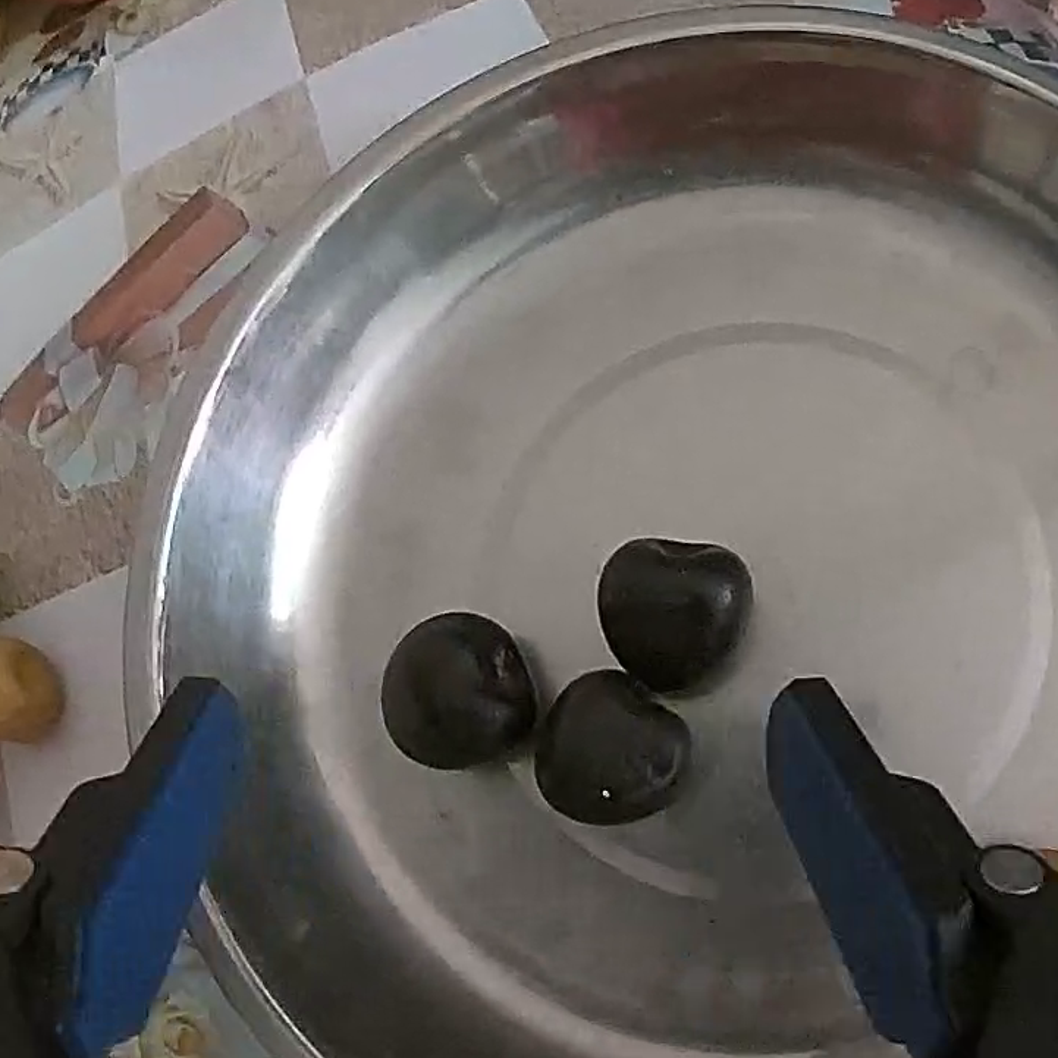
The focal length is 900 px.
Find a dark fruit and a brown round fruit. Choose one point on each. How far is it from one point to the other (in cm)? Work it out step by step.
Dark fruit: at (612, 750), depth ≈ 14.4 cm
Brown round fruit: at (8, 684), depth ≈ 18.6 cm
Gap across the image ≈ 13.5 cm
Depth gap = 18.6 - 14.4 = 4.2 cm
Straight-line distance = √(gap across the image² + depth gap²) = √(13.5² + 4.2²) = 14.1 cm
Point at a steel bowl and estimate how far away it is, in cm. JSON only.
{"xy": [840, 301], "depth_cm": 17.8}
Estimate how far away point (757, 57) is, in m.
0.172
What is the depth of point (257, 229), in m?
0.230
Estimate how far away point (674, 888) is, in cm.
15.1
